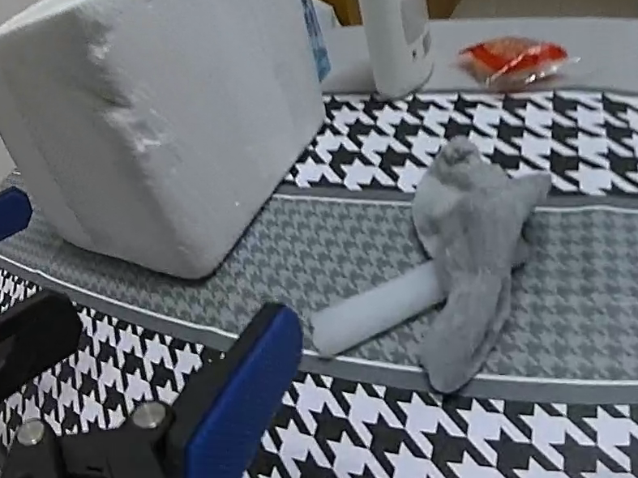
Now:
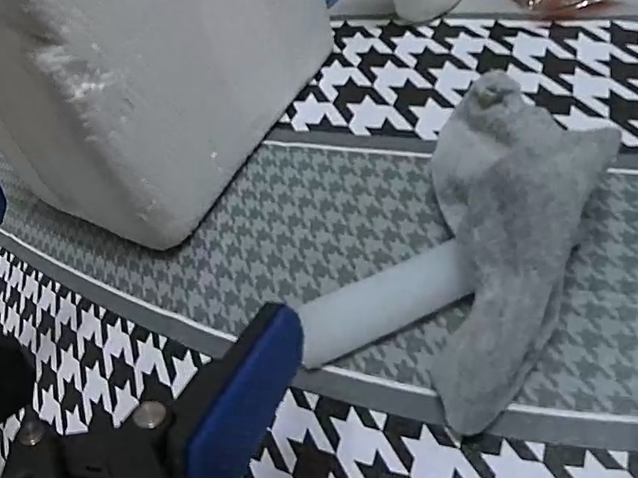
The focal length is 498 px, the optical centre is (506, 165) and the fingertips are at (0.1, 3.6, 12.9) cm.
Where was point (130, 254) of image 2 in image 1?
[161, 284]
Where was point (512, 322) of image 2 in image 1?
[475, 305]
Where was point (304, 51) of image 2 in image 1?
[303, 121]
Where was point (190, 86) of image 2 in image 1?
[221, 147]
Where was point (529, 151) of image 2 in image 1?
[483, 191]
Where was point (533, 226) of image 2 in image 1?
[486, 240]
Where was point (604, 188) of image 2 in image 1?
[544, 222]
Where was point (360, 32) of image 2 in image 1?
[346, 106]
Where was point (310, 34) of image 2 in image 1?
[308, 107]
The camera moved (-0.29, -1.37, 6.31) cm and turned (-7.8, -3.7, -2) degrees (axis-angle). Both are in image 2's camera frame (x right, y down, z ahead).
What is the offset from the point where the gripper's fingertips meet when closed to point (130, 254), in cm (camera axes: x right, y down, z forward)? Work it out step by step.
In image 1: (161, 284)
Lens distortion: too large to triangulate
Depth: about 18.7 cm
Right of the camera: about -18.2 cm
Down from the camera: about 4.3 cm
From the fingertips = (right, down, depth) - fingertips = (-18.2, 4.3, 18.7) - (0.1, 3.6, 12.9) = (-18.3, 0.7, 5.8) cm
Would closing now pinch that exact spot? no
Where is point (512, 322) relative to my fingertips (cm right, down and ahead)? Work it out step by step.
In image 1: (475, 305)
Lens distortion: small
Without the rotation = (475, 305) rotated by (7.8, 3.7, 2) degrees = (504, 233)
Parallax in y = 233 - 322 = -89 px
Pixels from centre = 233 - 165 = 68 px
Depth = (focal length * move down - pixels from centre * move ahead) / parallax = (498 * (-1.37) - 68 * 6.31) / (-89) = (-682.26 - 429.08) / (-89) = -1111.34 / (-89) = 12.5 cm
Right of the camera: about 0.2 cm
Down from the camera: about 4.1 cm
From the fingertips = (right, down, depth) - fingertips = (0.2, 4.1, 12.5) - (0.1, 3.6, 12.9) = (0.1, 0.5, -0.4) cm
Would closing now pinch that exact spot? yes
